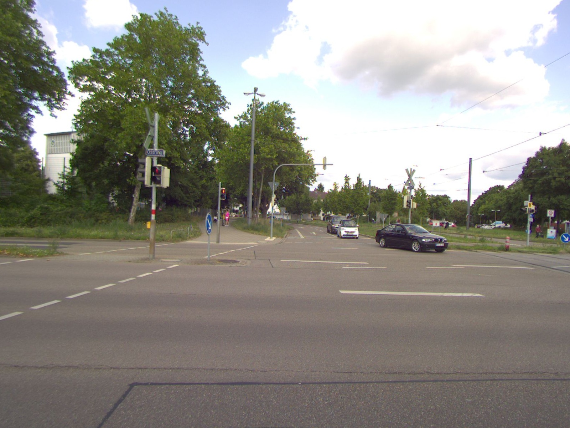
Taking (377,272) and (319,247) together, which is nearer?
(377,272)

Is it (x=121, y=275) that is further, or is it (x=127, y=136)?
(x=127, y=136)

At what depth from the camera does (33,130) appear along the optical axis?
30.6 metres

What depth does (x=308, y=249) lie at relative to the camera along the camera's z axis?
1590cm

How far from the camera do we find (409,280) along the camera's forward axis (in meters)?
8.24

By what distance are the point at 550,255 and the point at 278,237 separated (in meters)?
14.9

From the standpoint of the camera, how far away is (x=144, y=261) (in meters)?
9.59

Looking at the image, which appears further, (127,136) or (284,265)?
(127,136)

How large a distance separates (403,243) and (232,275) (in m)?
12.7

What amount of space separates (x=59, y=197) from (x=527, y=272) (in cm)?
3155

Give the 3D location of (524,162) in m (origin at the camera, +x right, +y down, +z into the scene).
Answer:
(32.59, -6.68, 48.85)

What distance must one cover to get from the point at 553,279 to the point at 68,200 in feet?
105

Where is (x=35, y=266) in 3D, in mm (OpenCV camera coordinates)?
(-6006, 1204, 8251)

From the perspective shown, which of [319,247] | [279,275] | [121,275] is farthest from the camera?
[319,247]

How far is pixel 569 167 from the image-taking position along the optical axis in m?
43.9

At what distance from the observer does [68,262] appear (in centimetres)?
893

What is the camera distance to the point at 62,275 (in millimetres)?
7404

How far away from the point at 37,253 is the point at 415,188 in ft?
151

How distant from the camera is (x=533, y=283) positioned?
864 cm

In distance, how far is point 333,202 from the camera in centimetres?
5755

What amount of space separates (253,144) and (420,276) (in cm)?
2742

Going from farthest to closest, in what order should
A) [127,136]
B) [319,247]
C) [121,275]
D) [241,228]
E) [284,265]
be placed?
[241,228]
[127,136]
[319,247]
[284,265]
[121,275]

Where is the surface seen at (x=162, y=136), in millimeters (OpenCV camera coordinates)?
(-8173, -4990, 23269)
